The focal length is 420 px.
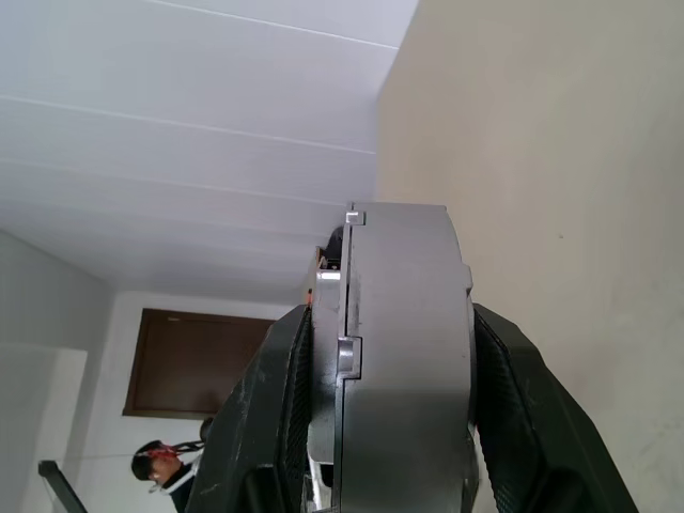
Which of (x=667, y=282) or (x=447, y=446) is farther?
(x=667, y=282)

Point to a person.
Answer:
(161, 469)

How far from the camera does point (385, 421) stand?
7.5 cm

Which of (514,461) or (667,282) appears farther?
(667,282)

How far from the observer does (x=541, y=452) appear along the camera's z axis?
6.2 cm

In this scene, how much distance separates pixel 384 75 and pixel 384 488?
2.428ft

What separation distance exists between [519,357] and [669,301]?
0.137 meters

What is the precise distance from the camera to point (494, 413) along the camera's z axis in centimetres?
7.4

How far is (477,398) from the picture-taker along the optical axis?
0.273ft

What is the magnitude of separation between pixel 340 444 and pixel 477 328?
0.113 feet

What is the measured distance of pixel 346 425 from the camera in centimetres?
7.5

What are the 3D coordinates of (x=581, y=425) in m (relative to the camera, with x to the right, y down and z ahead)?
(0.038, 0.026, 0.064)

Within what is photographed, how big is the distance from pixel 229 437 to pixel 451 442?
0.128 feet

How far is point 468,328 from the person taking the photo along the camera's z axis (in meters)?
0.078

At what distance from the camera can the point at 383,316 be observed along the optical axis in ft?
0.261

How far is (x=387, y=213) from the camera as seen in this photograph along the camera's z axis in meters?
0.099

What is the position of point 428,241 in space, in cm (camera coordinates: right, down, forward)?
(2.0, -0.3, 9.1)

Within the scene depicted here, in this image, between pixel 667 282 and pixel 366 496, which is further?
pixel 667 282
